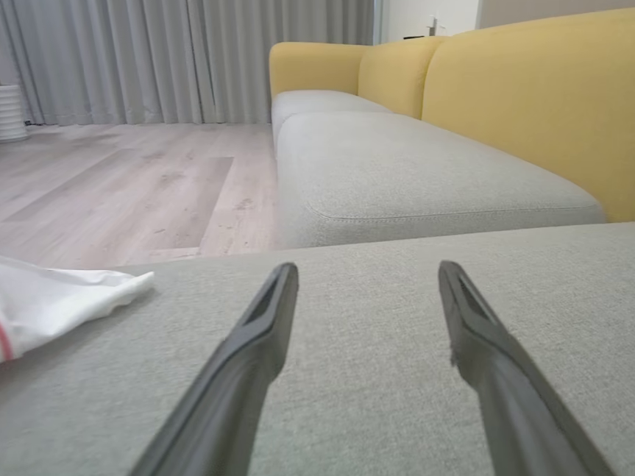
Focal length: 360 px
the seat cushion seen at [366, 390] observed depth:
0.6 ft
measured depth of the surface at [259, 15]:
10.3 ft
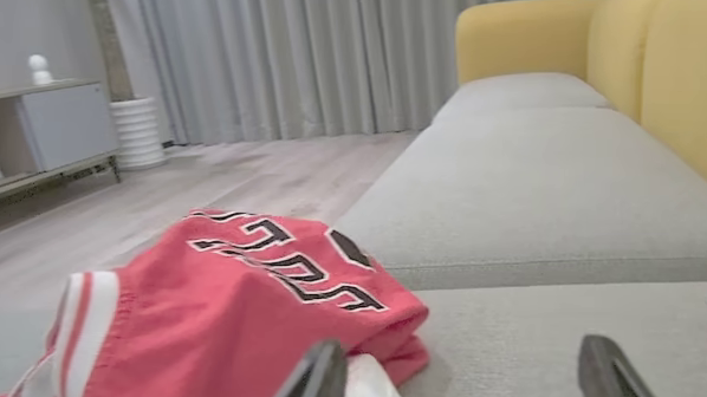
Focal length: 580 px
the surface at [310, 57] observed depth:
12.8 ft
measured depth of the surface at [459, 131]:
4.2 ft
